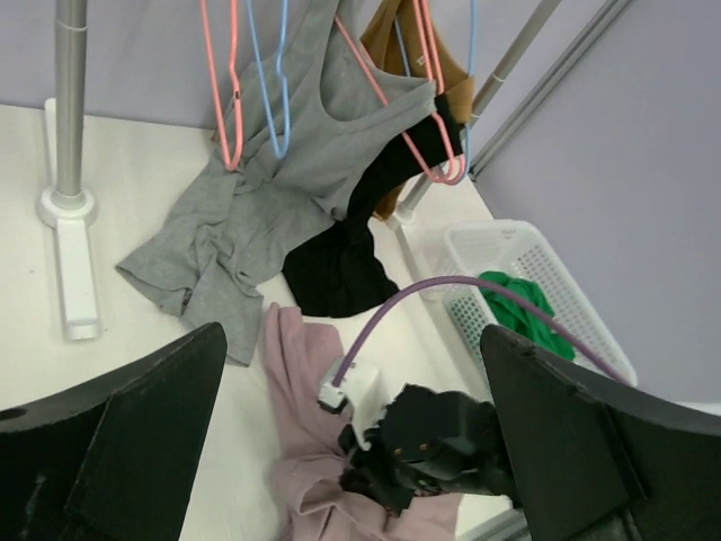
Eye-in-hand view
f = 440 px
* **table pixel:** (169, 417)
